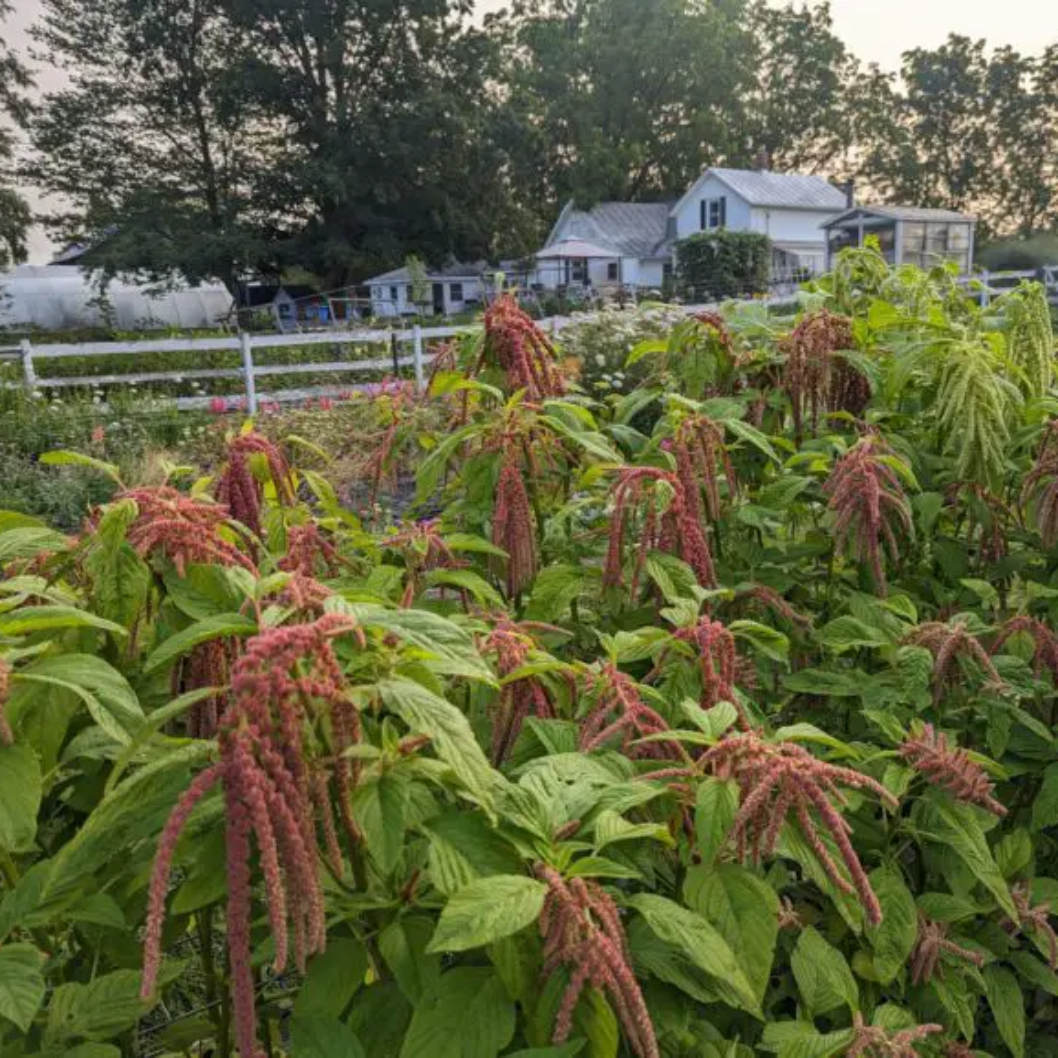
Please work out how wide the drooping flower spike at (795, 798) is. [feet] Just the number. -> 0.5
Tell me how far into the scene the drooping flower spike at (795, 798) sits, measured from the camera. [feet] Just the number. -> 4.5
